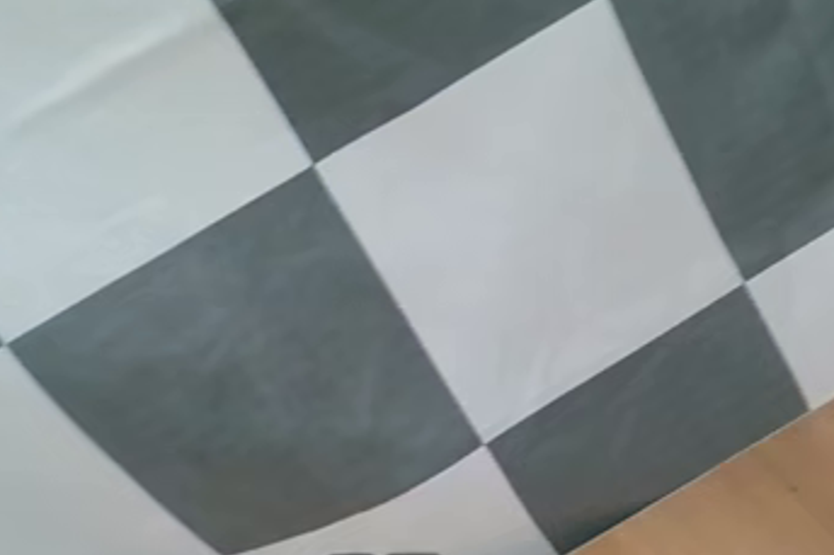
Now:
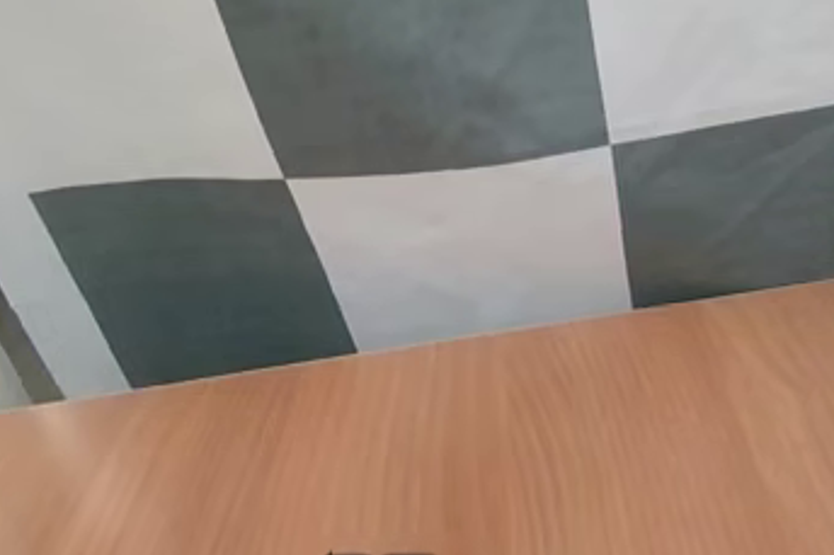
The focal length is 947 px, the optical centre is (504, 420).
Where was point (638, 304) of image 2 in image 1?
[563, 551]
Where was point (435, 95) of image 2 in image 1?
[324, 461]
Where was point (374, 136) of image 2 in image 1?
[286, 512]
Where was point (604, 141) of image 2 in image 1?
[479, 443]
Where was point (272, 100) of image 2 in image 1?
[189, 517]
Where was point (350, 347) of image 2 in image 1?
out of view
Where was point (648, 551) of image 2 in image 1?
out of view
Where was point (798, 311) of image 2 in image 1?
[693, 515]
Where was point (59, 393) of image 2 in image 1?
out of view
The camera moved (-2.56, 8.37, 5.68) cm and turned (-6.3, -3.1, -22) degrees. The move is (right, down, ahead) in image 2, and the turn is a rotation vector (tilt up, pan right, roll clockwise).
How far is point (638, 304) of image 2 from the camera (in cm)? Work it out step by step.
Match in image 1: (563, 551)
Lens distortion: small
Without the rotation = (563, 551) rotated by (6.3, 3.1, 22) degrees = (579, 471)
Parallax in y = 471 - 304 = 167 px
Pixels from centre = 471 - 420 = 51 px
Depth = (focal length · move down - pixels from centre · move ahead) / parallax = (947 · 8.37 - 51 · 5.68) / 167 = (7926.39 - 289.68) / 167 = 7636.71 / 167 = 45.7 cm
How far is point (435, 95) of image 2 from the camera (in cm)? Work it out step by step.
Match in image 1: (324, 461)
Lens distortion: small
Without the rotation = (324, 461) rotated by (6.3, 3.1, 22) degrees = (392, 299)
Parallax in y = 299 - 95 = 204 px
Pixels from centre = 299 - 420 = -121 px
Depth = (focal length · move down - pixels from centre · move ahead) / parallax = (947 · 8.37 - (-121) · 5.68) / 204 = (7926.39 - (-687.28)) / 204 = 8613.67 / 204 = 42.2 cm
